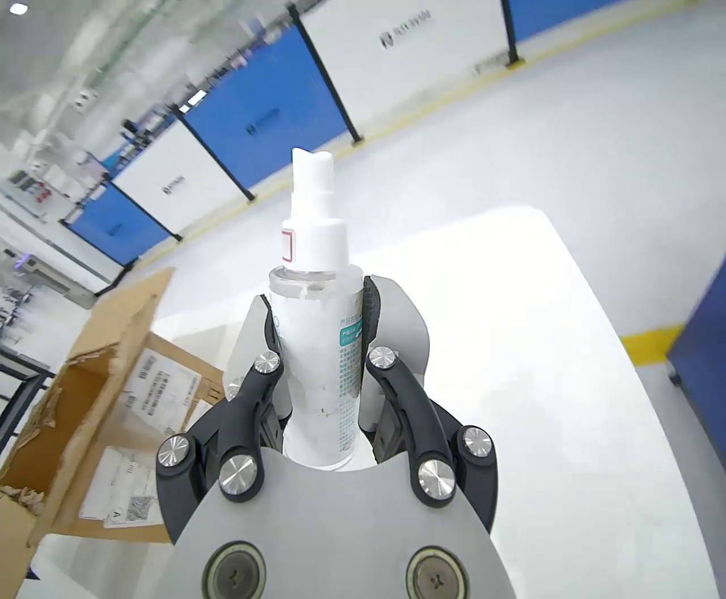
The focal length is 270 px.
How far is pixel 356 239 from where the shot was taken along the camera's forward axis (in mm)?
1775

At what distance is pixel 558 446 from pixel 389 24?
2809 mm

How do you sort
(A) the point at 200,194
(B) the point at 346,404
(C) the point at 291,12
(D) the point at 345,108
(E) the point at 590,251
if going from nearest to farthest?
(B) the point at 346,404
(E) the point at 590,251
(C) the point at 291,12
(D) the point at 345,108
(A) the point at 200,194

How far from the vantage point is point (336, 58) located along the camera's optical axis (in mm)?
2175

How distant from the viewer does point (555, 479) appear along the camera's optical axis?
0.666 ft

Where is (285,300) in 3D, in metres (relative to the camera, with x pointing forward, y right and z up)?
(0.096, -0.022, -0.003)

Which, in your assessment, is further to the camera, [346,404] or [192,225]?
[192,225]

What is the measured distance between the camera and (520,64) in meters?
1.991

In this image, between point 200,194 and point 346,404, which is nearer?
point 346,404

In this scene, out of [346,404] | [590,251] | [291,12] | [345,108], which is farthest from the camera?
[345,108]

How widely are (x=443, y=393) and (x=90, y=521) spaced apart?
0.388m

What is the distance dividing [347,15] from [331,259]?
9.153ft

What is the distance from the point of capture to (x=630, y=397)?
0.675 ft

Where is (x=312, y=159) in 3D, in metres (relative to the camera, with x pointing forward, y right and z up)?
(0.093, -0.012, 0.045)

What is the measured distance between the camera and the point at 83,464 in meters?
0.273

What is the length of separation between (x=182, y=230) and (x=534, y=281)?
4210mm

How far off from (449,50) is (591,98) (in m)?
1.226

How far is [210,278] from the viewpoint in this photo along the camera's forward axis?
2.526m

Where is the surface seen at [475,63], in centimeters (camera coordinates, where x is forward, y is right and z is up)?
(211.2, 106.9, 189.0)

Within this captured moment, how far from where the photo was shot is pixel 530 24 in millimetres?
1842

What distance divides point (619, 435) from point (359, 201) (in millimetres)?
1999

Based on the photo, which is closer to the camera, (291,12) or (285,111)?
(291,12)

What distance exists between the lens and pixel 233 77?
2.371 meters
